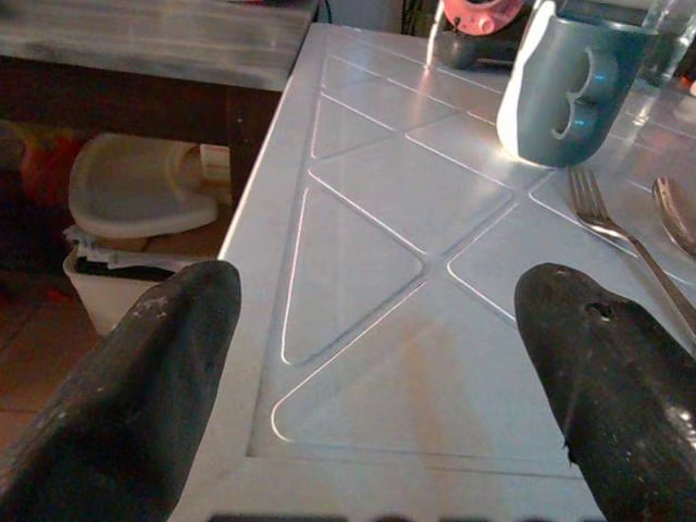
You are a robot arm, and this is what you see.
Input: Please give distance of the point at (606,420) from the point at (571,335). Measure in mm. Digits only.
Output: 15
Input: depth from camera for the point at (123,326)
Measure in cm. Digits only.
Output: 6.8
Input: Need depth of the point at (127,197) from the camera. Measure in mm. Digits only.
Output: 844
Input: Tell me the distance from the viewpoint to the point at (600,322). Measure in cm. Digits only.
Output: 7.3
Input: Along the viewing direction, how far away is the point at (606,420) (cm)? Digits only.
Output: 6.9
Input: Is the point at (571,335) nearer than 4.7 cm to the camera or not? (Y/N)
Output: N.
